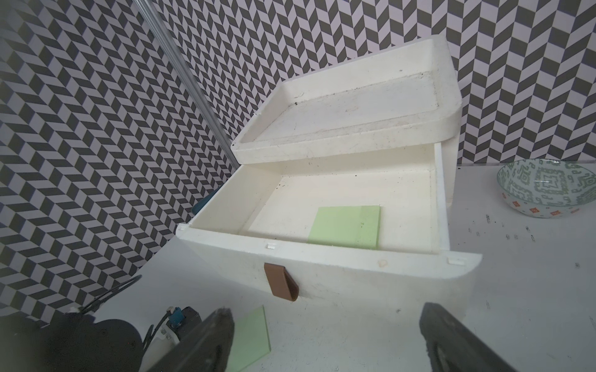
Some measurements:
- lateral offset of the open drawer at <355, 267> from the gripper fingers?
- Right 2.4 centimeters.
- Along the gripper's axis, how far is the open drawer at <355, 267> ahead of the jaws?
- ~3.6 centimeters.
